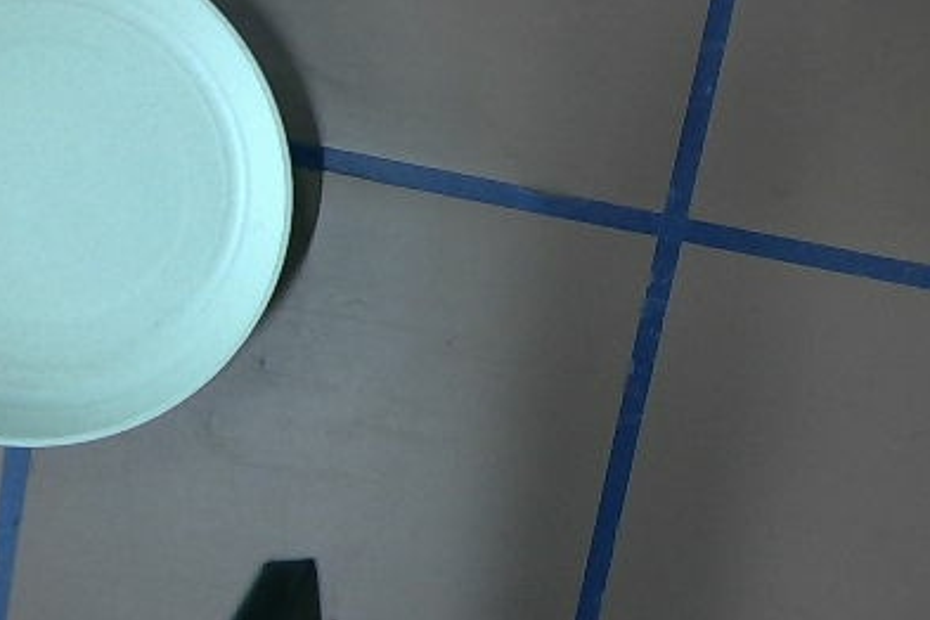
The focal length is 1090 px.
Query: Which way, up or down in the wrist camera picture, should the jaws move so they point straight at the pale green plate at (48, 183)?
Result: up
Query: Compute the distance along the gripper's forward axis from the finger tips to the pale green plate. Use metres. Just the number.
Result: 0.275
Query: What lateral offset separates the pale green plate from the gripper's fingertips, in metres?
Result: left 0.215
